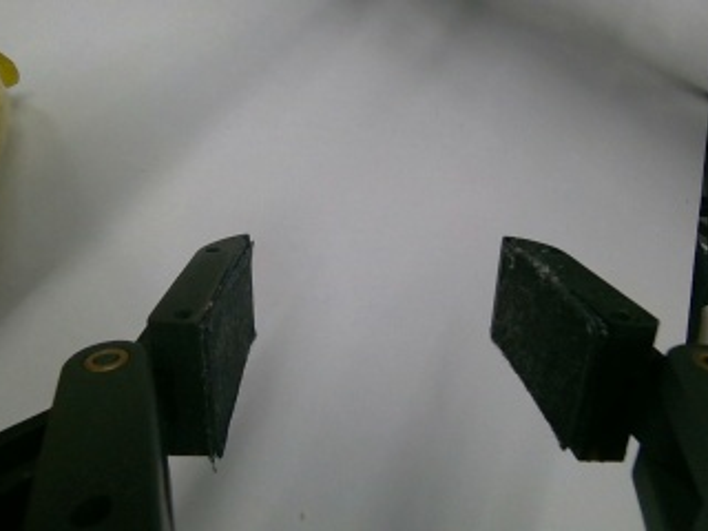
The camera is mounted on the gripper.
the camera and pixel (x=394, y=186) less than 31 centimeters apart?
yes

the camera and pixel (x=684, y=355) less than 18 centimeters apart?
yes

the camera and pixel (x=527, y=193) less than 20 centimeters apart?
no

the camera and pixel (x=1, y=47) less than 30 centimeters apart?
yes

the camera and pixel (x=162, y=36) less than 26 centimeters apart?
yes

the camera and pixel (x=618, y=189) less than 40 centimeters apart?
yes

